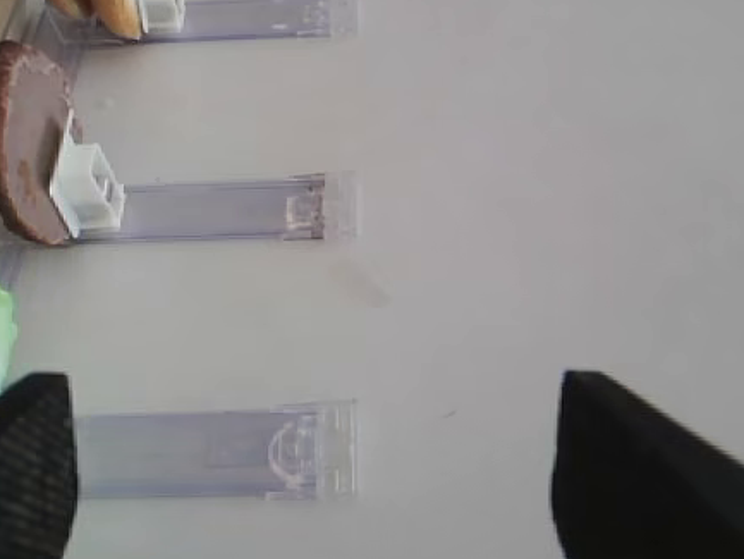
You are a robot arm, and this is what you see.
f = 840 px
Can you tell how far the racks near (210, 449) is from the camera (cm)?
34.1
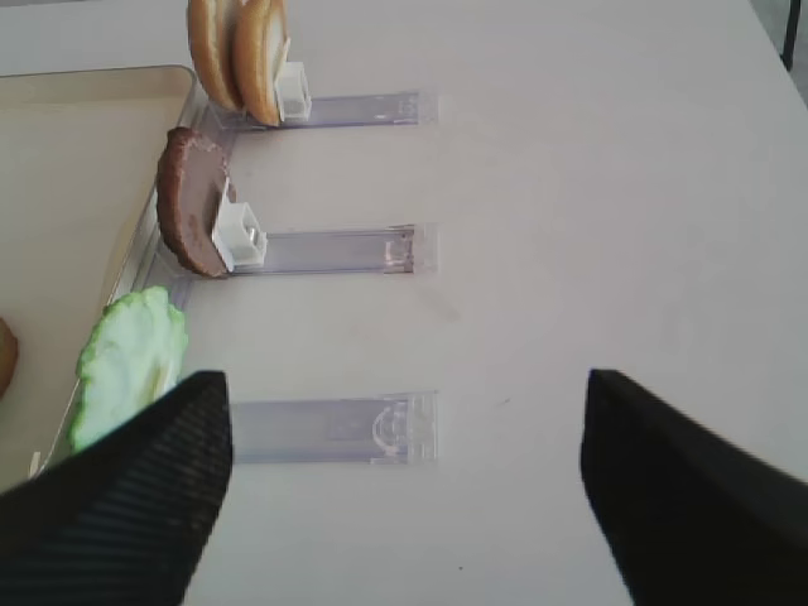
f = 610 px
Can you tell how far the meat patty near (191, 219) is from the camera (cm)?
35.2
